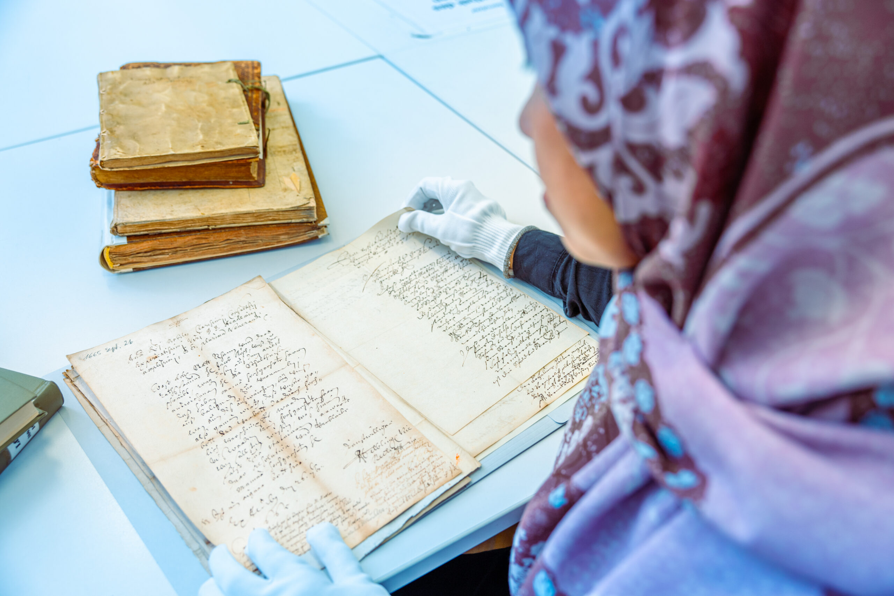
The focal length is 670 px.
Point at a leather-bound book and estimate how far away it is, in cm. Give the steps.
Position in the image: (210, 242)
Opposite edges: (99, 262), (326, 221)
Size in pixels = sqrt((326 - 99)**2 + (262 - 221)**2) = 231 px
Real size ~ 21.6 cm
Distance = focal length * real size / size in pixels = 670 * 21.6 / 231 = 62.6 cm
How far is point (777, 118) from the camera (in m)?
0.28
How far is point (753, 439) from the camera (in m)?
0.30
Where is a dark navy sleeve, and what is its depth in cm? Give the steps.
Position in the image: (561, 274)
Opposite edges: (519, 243), (605, 306)
Size in pixels = sqrt((605 - 519)**2 + (306 - 243)**2) = 107 px
Real size ~ 9.3 cm
Distance = focal length * real size / size in pixels = 670 * 9.3 / 107 = 58.2 cm
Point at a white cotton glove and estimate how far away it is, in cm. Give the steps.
Position in the image: (463, 221)
Opposite edges: (409, 193), (513, 247)
Size in pixels = sqrt((513 - 409)**2 + (247 - 193)**2) = 117 px
Real size ~ 11.0 cm
Distance = focal length * real size / size in pixels = 670 * 11.0 / 117 = 63.0 cm
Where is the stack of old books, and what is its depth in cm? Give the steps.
Position in the image: (199, 164)
Opposite edges: (99, 134), (321, 202)
Size in pixels = sqrt((321 - 99)**2 + (202 - 134)**2) = 232 px
Real size ~ 21.9 cm
Distance = focal length * real size / size in pixels = 670 * 21.9 / 232 = 63.2 cm
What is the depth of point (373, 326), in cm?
56.9
